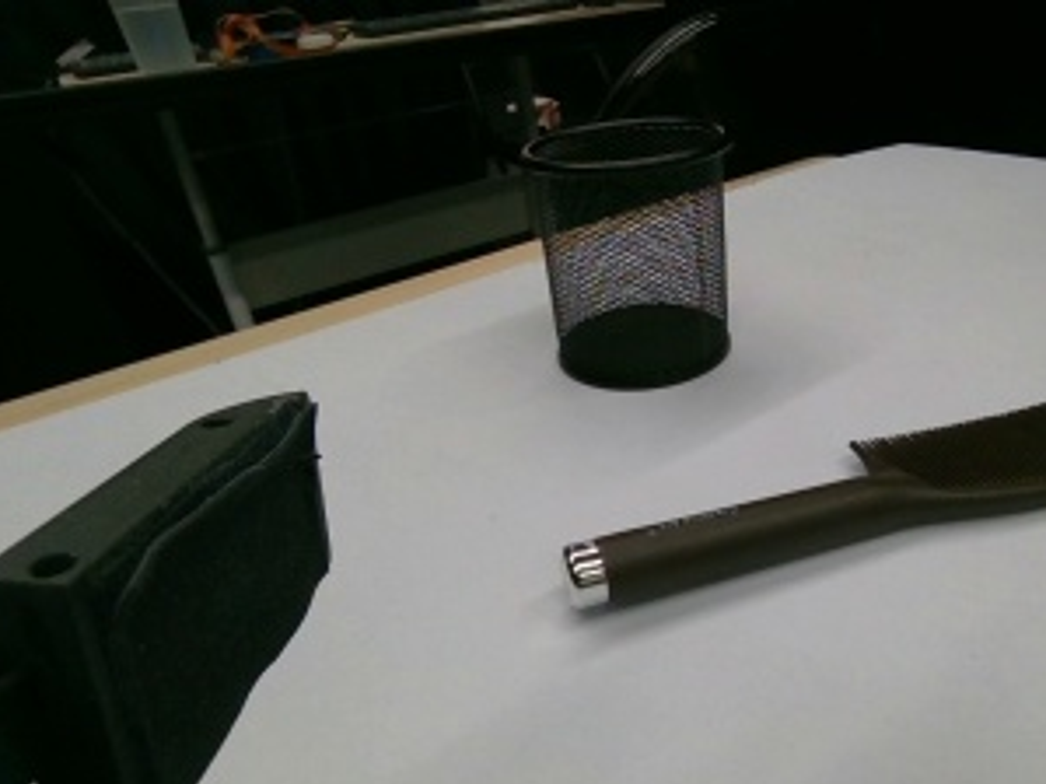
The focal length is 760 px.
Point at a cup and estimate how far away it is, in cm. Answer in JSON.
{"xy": [627, 173], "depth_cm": 28.6}
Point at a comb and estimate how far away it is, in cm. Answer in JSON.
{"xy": [991, 463], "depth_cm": 25.6}
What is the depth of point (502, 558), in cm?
24.8
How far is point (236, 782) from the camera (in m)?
0.183
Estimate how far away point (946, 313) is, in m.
0.380
